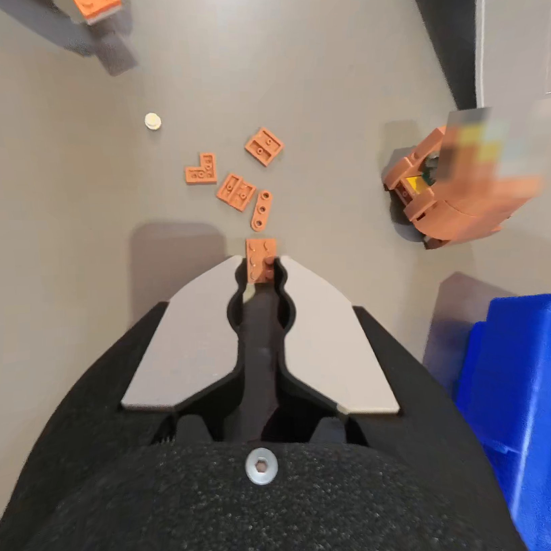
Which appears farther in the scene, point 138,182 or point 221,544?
point 138,182

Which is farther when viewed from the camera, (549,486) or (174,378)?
(549,486)

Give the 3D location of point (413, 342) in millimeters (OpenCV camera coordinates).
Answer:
(80, 39, 162)

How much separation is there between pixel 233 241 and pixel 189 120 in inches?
2.87

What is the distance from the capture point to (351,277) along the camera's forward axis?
6.25 inches

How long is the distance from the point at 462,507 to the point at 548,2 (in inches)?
10.52

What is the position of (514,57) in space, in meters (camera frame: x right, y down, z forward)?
(0.144, -0.132, 0.172)

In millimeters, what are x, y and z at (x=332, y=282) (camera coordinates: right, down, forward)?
(32, 4, 156)

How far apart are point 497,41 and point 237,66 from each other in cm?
15.2

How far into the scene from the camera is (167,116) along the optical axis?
0.148 m

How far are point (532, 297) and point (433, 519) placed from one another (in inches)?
4.68

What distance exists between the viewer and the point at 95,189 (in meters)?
0.137

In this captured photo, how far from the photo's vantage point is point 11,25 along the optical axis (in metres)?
0.137

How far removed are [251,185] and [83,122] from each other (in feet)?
0.310

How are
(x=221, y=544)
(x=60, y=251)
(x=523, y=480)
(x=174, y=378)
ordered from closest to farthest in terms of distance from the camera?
(x=221, y=544)
(x=174, y=378)
(x=523, y=480)
(x=60, y=251)

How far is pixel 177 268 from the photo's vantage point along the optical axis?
141mm

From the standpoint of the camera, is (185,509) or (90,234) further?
(90,234)

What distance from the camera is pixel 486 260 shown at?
6.92 inches

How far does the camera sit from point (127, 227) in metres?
0.139

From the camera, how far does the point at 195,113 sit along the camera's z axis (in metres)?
0.151

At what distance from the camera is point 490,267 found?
17.6cm

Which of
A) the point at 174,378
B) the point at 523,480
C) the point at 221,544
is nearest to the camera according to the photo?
the point at 221,544

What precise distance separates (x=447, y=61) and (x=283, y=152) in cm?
13.1
